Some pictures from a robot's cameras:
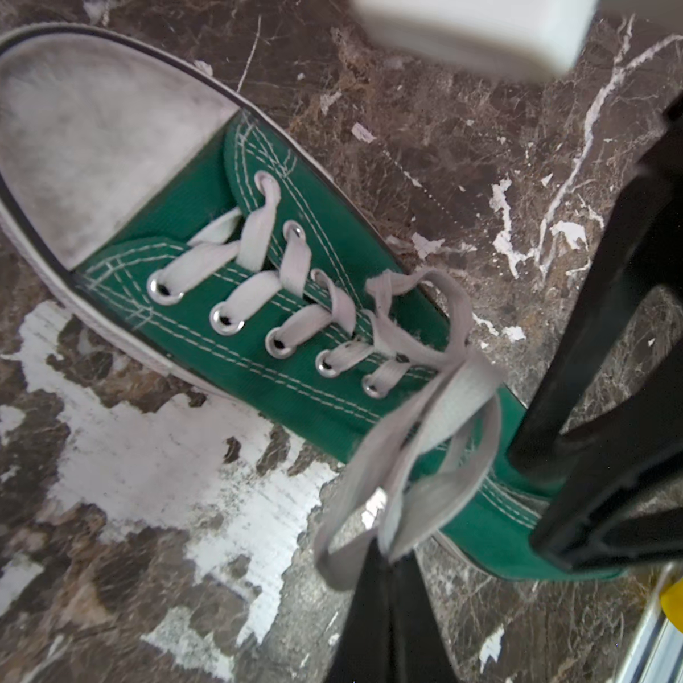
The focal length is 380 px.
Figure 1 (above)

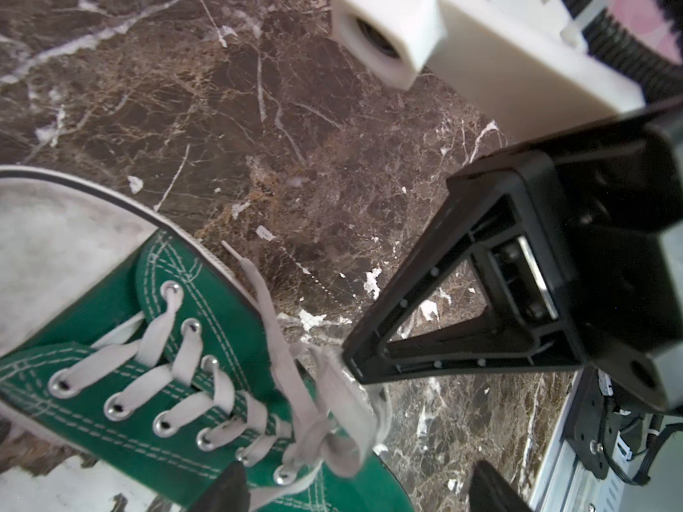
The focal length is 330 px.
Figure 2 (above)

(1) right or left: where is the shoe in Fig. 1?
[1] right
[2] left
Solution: 2
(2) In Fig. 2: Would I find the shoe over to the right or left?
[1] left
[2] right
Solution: 1
